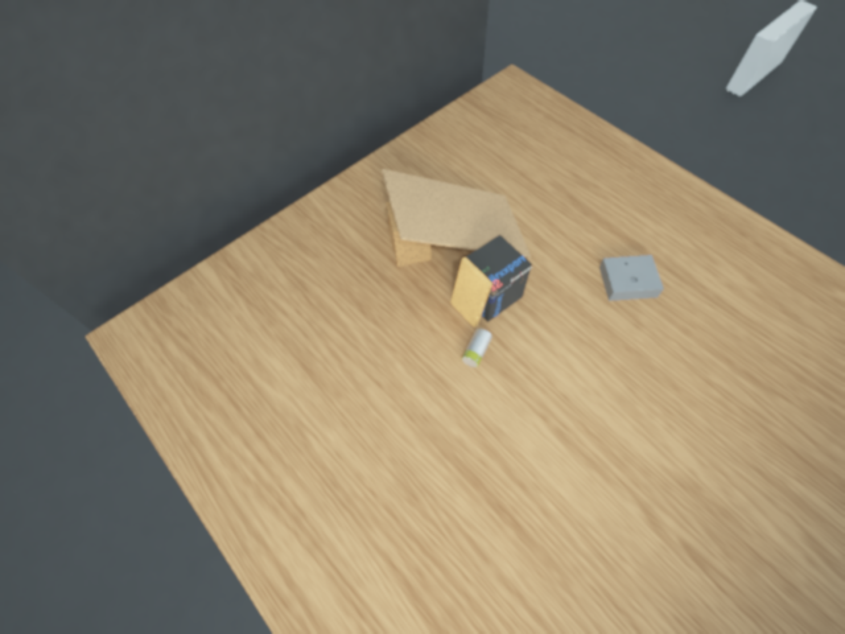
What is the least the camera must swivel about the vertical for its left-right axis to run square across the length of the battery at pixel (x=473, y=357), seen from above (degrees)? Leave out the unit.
29
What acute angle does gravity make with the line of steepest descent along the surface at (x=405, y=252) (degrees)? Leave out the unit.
0
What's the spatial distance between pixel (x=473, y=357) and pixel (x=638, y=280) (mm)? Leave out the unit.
282
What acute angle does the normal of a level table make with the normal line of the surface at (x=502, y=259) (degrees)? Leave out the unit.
0
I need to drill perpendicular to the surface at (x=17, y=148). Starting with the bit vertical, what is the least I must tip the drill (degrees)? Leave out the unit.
90
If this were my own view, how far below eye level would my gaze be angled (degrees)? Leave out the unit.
61
